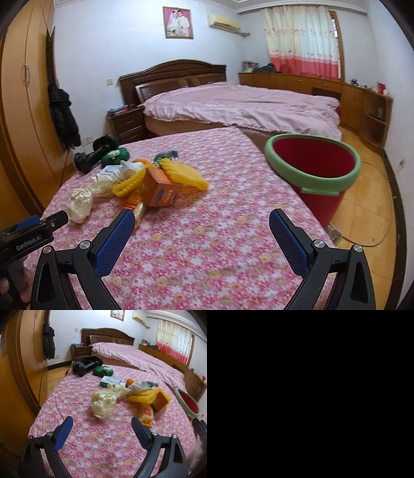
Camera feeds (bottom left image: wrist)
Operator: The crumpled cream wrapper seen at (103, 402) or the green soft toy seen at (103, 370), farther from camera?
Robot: green soft toy
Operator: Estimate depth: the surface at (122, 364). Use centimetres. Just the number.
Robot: 105.7
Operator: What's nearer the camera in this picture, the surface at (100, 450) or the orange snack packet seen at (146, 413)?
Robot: surface at (100, 450)
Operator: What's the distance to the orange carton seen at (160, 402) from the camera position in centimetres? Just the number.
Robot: 18.2
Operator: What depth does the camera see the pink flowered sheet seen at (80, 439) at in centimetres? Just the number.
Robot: 14.2
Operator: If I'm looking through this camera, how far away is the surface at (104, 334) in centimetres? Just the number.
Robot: 177.6
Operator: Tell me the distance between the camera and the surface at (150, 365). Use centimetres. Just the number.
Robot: 85.6
